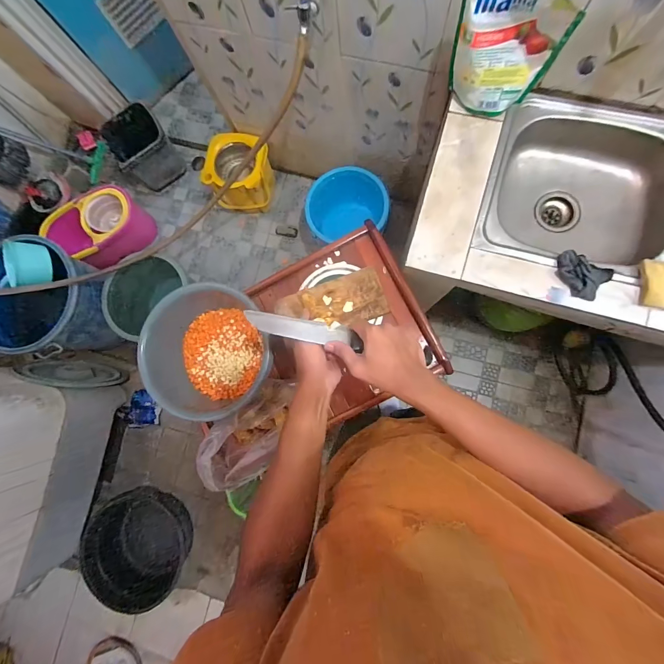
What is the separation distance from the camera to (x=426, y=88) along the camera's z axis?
87.3 cm

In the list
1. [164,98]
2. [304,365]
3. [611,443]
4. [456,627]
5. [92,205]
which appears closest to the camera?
[456,627]

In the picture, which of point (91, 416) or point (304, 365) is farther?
point (91, 416)

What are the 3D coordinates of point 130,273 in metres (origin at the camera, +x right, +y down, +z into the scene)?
(-0.780, -0.226, 1.271)

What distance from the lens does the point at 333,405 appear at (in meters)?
0.836

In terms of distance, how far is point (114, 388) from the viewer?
1.336 metres

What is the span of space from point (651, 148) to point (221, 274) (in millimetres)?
1481

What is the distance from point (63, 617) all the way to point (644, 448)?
2341 mm

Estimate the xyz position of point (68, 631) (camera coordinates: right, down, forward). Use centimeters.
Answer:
(-113.7, 129.3, 141.7)

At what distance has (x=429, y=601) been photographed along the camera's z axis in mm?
232

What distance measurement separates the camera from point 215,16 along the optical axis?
86.3 centimetres

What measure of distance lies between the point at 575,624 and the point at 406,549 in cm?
11.8

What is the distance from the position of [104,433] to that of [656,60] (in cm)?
196.8

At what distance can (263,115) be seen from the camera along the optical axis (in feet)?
3.835

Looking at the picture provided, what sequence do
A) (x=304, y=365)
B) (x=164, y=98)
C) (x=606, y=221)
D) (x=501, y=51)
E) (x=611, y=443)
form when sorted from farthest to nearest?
(x=164, y=98)
(x=611, y=443)
(x=606, y=221)
(x=501, y=51)
(x=304, y=365)

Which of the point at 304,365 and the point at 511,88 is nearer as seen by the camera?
the point at 304,365

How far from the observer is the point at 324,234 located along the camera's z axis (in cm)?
124.7

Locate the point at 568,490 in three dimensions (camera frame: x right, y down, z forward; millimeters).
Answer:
(236, 158, 327)

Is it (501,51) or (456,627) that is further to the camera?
(501,51)

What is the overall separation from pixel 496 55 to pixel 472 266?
0.423m

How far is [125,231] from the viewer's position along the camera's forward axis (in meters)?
1.478

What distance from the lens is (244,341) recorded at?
2.736 ft

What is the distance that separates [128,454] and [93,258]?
2.801 feet
